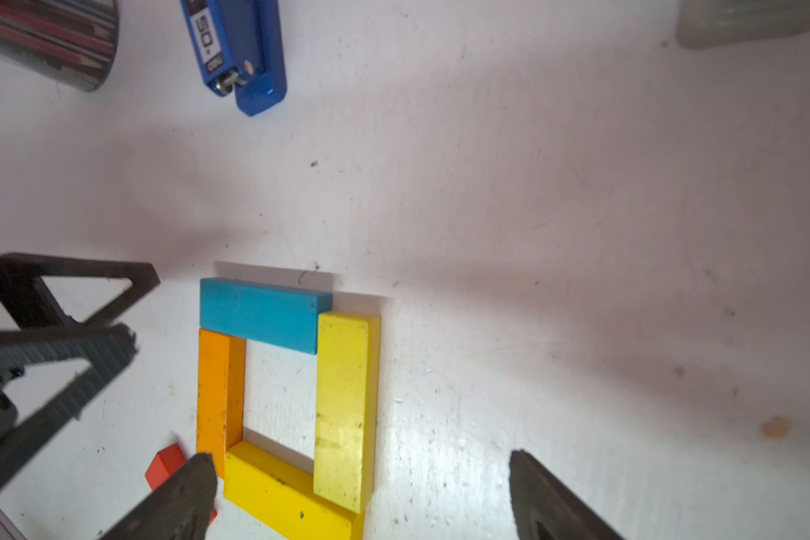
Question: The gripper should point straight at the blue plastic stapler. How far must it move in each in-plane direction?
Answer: Adjust 6.2 cm left and 12.0 cm up.

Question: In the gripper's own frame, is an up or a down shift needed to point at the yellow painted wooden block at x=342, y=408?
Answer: Move the gripper down.

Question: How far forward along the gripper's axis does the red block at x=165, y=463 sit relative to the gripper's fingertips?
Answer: Something like 9.3 cm.

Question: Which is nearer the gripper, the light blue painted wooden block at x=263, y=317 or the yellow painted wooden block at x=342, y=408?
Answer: My pick is the yellow painted wooden block.

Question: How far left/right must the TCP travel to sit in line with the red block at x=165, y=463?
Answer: Estimate: 15.0 cm left.

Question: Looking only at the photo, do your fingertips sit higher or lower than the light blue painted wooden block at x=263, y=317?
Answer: The fingertips are lower in the photo.

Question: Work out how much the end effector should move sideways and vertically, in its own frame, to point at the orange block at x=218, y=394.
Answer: It's 9.7 cm left and 6.0 cm down in the gripper's frame.

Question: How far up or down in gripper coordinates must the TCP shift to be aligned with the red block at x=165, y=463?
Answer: For the arm to point straight at the red block at x=165, y=463, its up/down shift in the gripper's own frame is 12.5 cm down.

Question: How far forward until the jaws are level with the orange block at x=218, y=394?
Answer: 9.2 cm along the approach axis.

